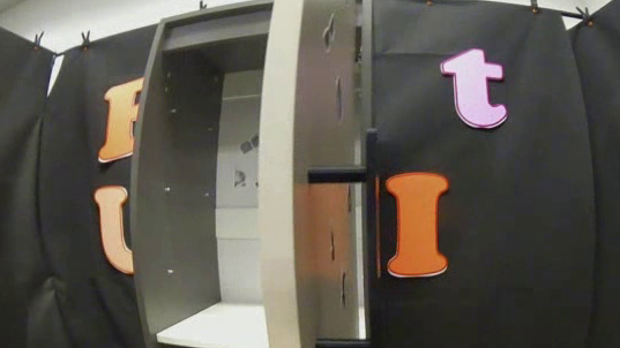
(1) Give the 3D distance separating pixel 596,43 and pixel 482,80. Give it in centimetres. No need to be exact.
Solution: Roughly 20 centimetres.
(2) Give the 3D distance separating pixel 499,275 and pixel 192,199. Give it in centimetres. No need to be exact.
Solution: Roughly 34 centimetres.
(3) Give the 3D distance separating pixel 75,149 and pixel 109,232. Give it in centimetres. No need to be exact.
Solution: Roughly 18 centimetres.
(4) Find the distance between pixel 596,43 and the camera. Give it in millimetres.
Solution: Roughly 371 millimetres.
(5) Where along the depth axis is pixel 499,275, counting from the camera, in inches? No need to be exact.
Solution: Roughly 15 inches.
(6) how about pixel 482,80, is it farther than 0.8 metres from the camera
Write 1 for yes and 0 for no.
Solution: 0
